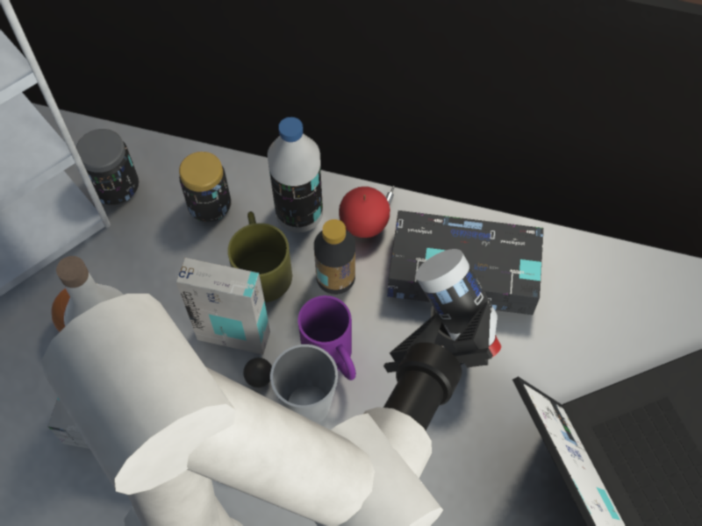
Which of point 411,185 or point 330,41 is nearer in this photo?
point 330,41

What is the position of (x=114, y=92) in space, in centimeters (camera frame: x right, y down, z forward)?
(-48.3, -34.9, 192.4)

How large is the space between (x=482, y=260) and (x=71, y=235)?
58.1cm

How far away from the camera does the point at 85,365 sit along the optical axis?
615mm

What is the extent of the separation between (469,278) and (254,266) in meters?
0.462

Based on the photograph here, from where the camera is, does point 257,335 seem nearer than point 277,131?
Yes

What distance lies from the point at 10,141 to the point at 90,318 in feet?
2.235

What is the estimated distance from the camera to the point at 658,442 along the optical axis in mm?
1202

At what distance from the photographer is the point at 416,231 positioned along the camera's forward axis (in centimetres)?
130.1

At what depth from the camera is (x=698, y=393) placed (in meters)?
1.233

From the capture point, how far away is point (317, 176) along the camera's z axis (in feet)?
4.160

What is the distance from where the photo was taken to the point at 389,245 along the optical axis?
1.353 m

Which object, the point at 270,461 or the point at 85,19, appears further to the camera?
the point at 85,19

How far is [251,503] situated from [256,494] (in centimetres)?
49.2

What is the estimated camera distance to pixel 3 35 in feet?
3.581

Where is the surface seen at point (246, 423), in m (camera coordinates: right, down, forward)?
(-0.075, 0.115, 0.671)

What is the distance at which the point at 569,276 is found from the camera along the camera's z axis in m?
1.329
